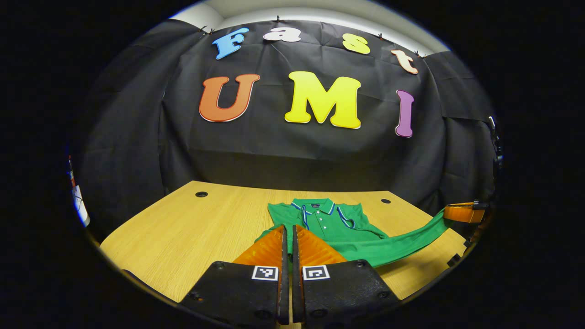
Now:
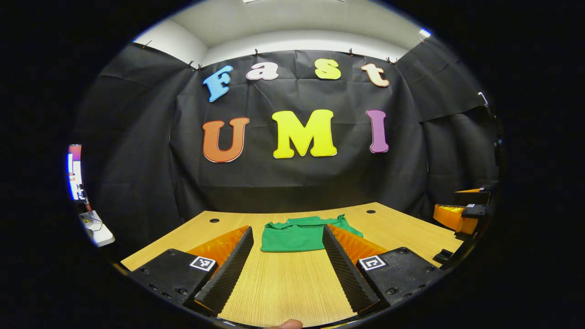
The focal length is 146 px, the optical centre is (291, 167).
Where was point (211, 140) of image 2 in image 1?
[211, 97]
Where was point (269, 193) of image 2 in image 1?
[272, 165]
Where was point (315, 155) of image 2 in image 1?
[335, 124]
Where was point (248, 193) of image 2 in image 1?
[246, 161]
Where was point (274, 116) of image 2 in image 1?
[291, 75]
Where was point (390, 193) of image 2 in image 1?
[405, 184]
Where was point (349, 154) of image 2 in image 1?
[373, 131]
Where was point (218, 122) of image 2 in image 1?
[222, 78]
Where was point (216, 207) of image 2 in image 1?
[205, 176]
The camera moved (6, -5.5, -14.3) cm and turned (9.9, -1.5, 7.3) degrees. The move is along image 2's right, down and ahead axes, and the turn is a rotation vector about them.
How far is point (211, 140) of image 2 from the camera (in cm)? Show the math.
Same point in image 1: (211, 97)
Lens distortion: too large to triangulate
Depth ≈ 77.9 cm
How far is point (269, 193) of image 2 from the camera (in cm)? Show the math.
Same point in image 1: (272, 165)
Lens distortion: small
With the camera's turn undone = (272, 165) rotated by (-9.9, 1.5, -7.3) degrees = (277, 193)
Parallax in x = 277 - 269 = 8 px, too small to triangulate
Depth ≈ 76.0 cm
